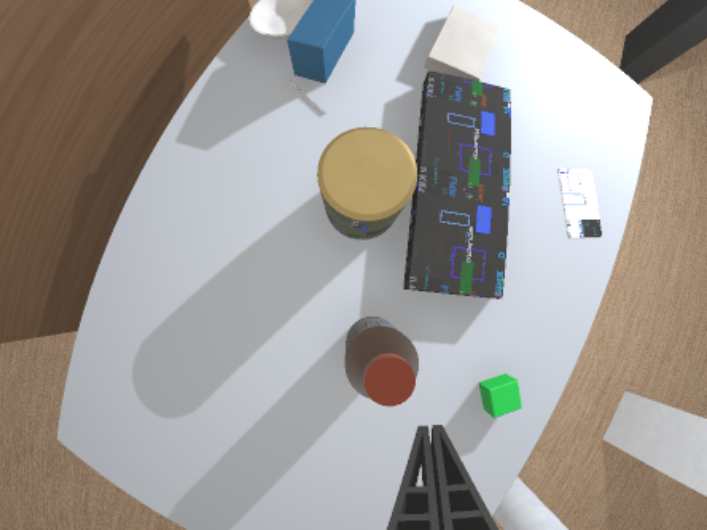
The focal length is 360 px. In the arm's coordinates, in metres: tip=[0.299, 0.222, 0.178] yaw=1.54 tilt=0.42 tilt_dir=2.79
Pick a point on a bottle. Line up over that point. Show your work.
Bottle: pixel (386, 370)
Spot straight below the gripper: (397, 383)
Error right in the image ≈ -0.007 m
Error up in the image ≈ 0.009 m
Image right, in the arm's axes = (cos(yaw), sin(yaw)) = (cos(1.54), sin(1.54)) = (0.031, 1.000)
Image up, in the arm's axes = (-sin(yaw), cos(yaw)) = (-1.000, 0.031)
Move = error right * image right + error up * image up = -0.007 * (0.031, 1.000) + 0.009 * (-1.000, 0.031) = (-0.009, -0.007) m
Target = tip + move = (0.299, 0.222) + (-0.009, -0.007) = (0.290, 0.215) m
Distance to move = sqrt((-0.009)^2 + (-0.007)^2) = 0.011 m
Already lined up (within 0.02 m)? 0.011 < 0.02, so yes
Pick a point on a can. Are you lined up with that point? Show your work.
Can: pixel (365, 180)
Spot straight below the gripper: (397, 383)
Error right in the image ≈ -0.015 m
Error up in the image ≈ 0.133 m
Image right, in the arm's axes = (cos(yaw), sin(yaw)) = (cos(1.54), sin(1.54)) = (0.031, 1.000)
Image up, in the arm's axes = (-sin(yaw), cos(yaw)) = (-1.000, 0.031)
Move = error right * image right + error up * image up = -0.015 * (0.031, 1.000) + 0.133 * (-1.000, 0.031) = (-0.133, -0.011) m
Target = tip + move = (0.299, 0.222) + (-0.133, -0.011) = (0.166, 0.211) m
Distance to move = sqrt((-0.133)^2 + (-0.011)^2) = 0.133 m
Lined up (within 0.02 m)? 0.133 >= 0.02, so no
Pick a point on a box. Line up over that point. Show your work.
Box: pixel (460, 188)
Spot straight below the gripper: (397, 383)
Error right in the image ≈ 0.082 m
Error up in the image ≈ 0.152 m
Image right, in the arm's axes = (cos(yaw), sin(yaw)) = (cos(1.54), sin(1.54)) = (0.031, 1.000)
Image up, in the arm's axes = (-sin(yaw), cos(yaw)) = (-1.000, 0.031)
Move = error right * image right + error up * image up = 0.082 * (0.031, 1.000) + 0.152 * (-1.000, 0.031) = (-0.149, 0.087) m
Target = tip + move = (0.299, 0.222) + (-0.149, 0.087) = (0.150, 0.309) m
Distance to move = sqrt((-0.149)^2 + 0.087^2) = 0.173 m
Already lined up (within 0.02 m)? 0.173 >= 0.02, so no
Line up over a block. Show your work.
Block: pixel (500, 395)
Spot straight below the gripper: (397, 383)
Error right in the image ≈ 0.122 m
Error up in the image ≈ -0.054 m
Image right, in the arm's axes = (cos(yaw), sin(yaw)) = (cos(1.54), sin(1.54)) = (0.031, 1.000)
Image up, in the arm's axes = (-sin(yaw), cos(yaw)) = (-1.000, 0.031)
Move = error right * image right + error up * image up = 0.122 * (0.031, 1.000) + (-0.054) * (-1.000, 0.031) = (0.058, 0.120) m
Target = tip + move = (0.299, 0.222) + (0.058, 0.120) = (0.357, 0.342) m
Distance to move = sqrt(0.058^2 + 0.120^2) = 0.133 m
Already lined up (within 0.02 m)? 0.133 >= 0.02, so no
